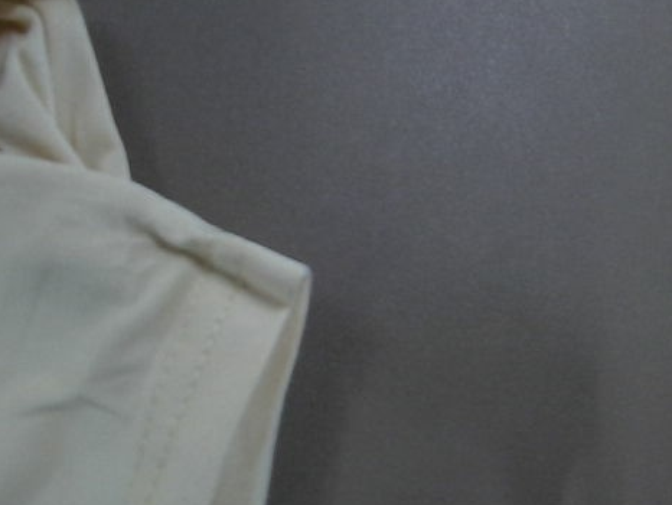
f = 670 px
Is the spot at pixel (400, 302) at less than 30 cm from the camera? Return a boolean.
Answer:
true
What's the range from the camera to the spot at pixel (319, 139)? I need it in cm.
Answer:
around 16.3 cm
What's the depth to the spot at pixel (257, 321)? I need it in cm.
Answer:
around 14.9 cm
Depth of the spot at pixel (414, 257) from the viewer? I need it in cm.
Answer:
around 16.4 cm
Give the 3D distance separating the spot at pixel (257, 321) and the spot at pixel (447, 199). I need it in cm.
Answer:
around 5.7 cm
